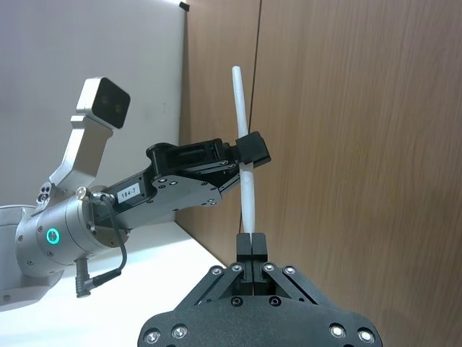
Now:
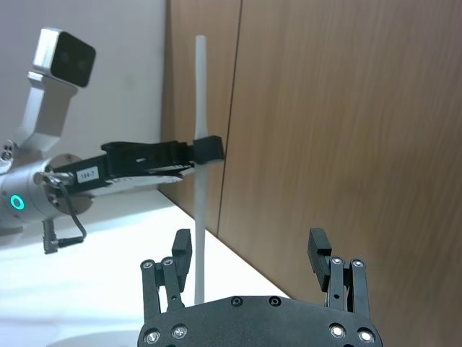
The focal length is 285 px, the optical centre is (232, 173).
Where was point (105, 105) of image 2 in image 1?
[124, 139]
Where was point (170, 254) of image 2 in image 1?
[189, 293]
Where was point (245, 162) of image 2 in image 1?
[265, 194]
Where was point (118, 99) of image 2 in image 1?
[137, 132]
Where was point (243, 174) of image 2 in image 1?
[264, 207]
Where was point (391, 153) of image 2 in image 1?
[427, 187]
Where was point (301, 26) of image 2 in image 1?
[319, 57]
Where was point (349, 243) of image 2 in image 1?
[384, 285]
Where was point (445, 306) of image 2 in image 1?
out of view
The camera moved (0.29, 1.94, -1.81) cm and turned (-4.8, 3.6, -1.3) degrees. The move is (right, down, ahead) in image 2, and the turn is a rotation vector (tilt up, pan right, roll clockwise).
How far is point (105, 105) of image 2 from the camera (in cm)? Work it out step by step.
Match in image 1: (124, 139)
Lens distortion: small
Without the rotation = (124, 139) rotated by (4.8, -3.6, 1.3) degrees = (102, 110)
Shift in y = 110 - 105 = 5 px, too small to triangulate
Depth by eye: about 80.3 cm
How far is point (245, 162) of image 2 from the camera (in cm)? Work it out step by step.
Match in image 1: (265, 194)
Lens distortion: small
Without the rotation = (265, 194) rotated by (4.8, -3.6, 1.3) degrees = (247, 171)
Shift in y = 171 - 162 = 9 px, too small to triangulate
Depth by eye: about 60.4 cm
